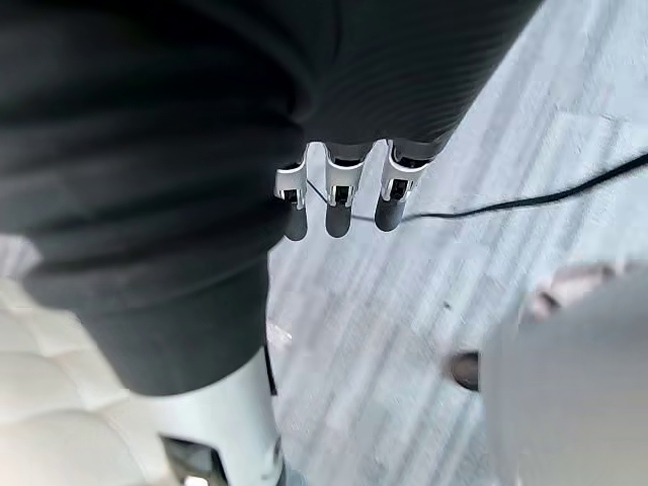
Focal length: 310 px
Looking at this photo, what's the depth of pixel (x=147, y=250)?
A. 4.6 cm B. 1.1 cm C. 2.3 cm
A.
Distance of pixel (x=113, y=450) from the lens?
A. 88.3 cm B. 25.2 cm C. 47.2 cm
C.
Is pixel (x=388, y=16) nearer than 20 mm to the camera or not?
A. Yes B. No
B.
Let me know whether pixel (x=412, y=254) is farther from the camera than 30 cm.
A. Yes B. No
A.
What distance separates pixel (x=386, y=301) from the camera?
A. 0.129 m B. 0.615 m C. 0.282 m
B.
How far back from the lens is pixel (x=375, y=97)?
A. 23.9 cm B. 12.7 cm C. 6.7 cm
C.
